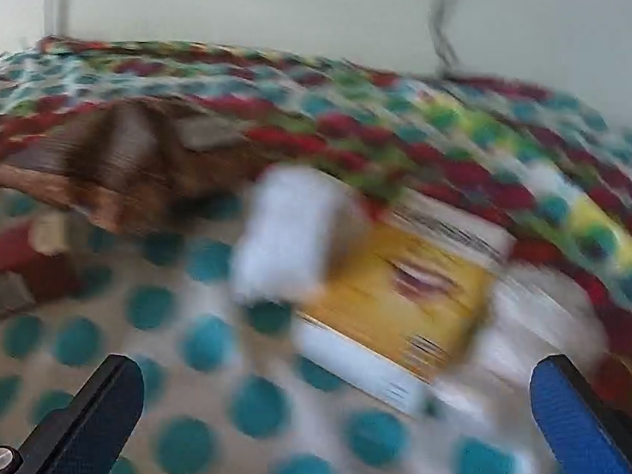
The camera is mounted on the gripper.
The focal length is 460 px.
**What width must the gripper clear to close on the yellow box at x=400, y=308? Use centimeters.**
The breadth of the yellow box at x=400, y=308 is about 5.5cm.

